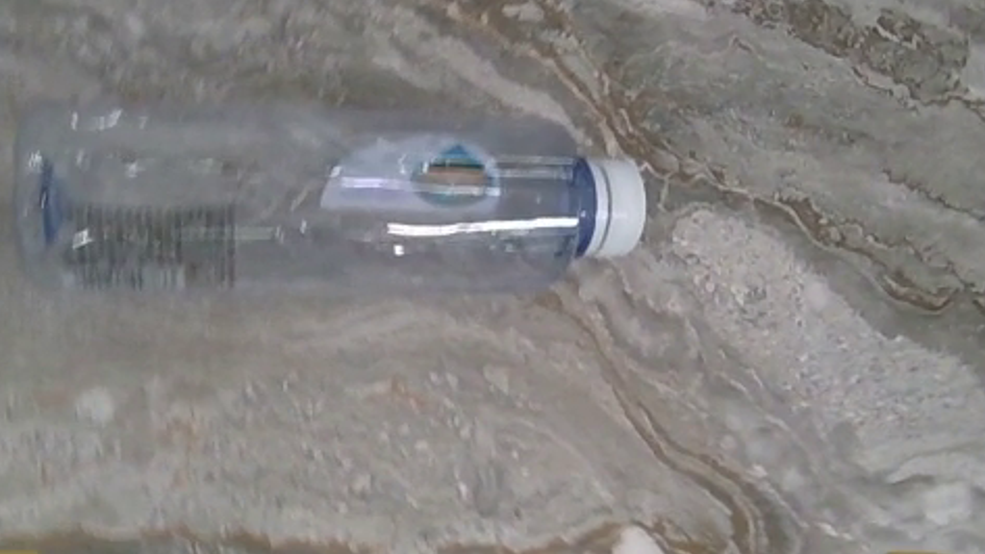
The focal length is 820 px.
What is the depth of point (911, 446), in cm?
31.2
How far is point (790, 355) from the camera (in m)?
0.308
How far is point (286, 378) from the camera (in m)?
0.258
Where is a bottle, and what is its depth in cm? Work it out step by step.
Location: (259, 198)
Edge pixels: (15, 197), (644, 203)
Apparent size = sqrt((644 - 15)^2 + (203 - 197)^2) = 629 px
True size ≈ 17.9 cm
Depth = focal length * true size / apparent size = 820 * 17.9 / 629 = 23.3 cm
